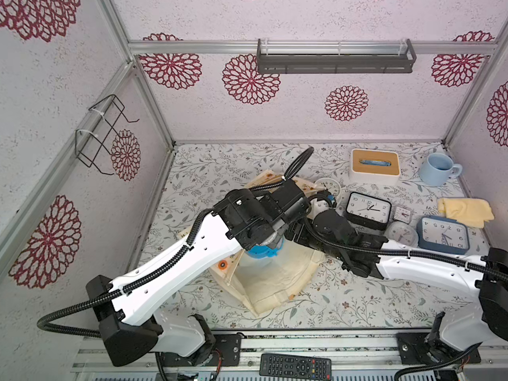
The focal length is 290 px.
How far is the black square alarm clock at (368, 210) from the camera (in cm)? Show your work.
Edge pixels: (346, 203), (390, 217)
Physical size ~ 15.1 cm
Apparent size = sqrt((390 - 346)**2 + (217 - 203)**2) = 46 px
Distance = focal length * physical size / apparent size = 290 * 15.1 / 46 = 95.2 cm
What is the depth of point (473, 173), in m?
1.089
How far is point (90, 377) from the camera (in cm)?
72.2
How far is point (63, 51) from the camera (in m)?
0.704
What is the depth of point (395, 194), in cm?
107.0
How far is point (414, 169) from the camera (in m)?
1.144
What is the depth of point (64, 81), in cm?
71.0
